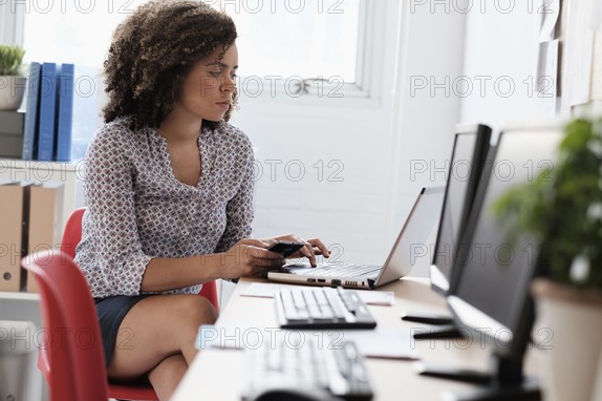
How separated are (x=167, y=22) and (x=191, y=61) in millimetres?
112

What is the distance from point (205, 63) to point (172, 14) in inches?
5.7

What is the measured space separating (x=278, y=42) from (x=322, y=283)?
1.61 metres

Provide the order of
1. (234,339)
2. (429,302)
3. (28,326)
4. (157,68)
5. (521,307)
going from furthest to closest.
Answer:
(28,326), (157,68), (429,302), (234,339), (521,307)

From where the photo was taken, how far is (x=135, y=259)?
1.90 m

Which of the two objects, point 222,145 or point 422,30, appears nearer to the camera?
point 222,145

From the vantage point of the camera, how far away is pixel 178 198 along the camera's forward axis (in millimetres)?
2061

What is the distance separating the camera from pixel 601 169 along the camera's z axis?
0.73 m

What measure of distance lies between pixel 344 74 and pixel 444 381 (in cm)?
227

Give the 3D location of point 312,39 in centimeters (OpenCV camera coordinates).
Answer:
(4, -61, 328)

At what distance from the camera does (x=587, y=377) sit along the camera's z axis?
0.82 m

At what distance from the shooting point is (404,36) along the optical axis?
3.03 metres

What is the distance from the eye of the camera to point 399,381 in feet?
3.70

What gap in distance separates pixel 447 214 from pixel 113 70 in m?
1.00

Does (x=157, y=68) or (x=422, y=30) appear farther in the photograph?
(x=422, y=30)

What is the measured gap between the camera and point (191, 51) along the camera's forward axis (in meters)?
2.10

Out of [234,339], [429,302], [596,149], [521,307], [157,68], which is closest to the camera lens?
[596,149]

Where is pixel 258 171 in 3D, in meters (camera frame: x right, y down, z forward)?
(-0.16, -0.11, 3.18)

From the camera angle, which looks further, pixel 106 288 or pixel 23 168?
pixel 23 168

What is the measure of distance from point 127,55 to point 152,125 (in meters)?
0.21

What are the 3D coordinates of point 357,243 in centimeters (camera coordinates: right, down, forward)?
(21, 16, 324)

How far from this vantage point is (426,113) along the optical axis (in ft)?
10.4

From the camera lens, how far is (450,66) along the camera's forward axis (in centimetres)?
315
